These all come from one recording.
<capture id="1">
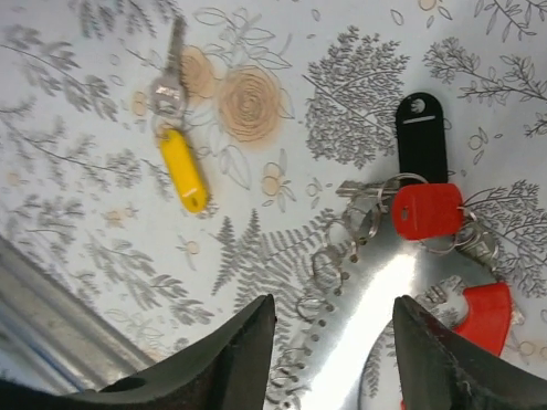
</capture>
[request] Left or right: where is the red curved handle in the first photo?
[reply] right
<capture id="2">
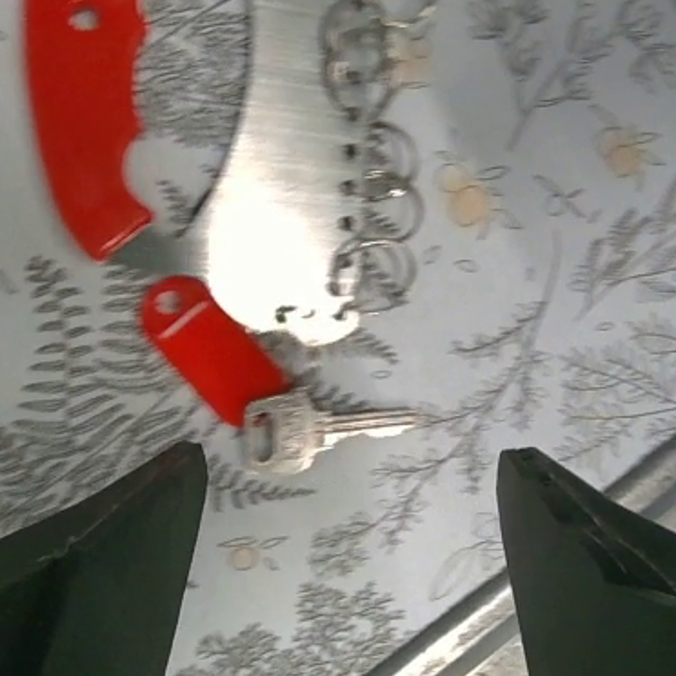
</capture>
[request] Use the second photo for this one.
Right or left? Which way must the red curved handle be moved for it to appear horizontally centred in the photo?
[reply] right
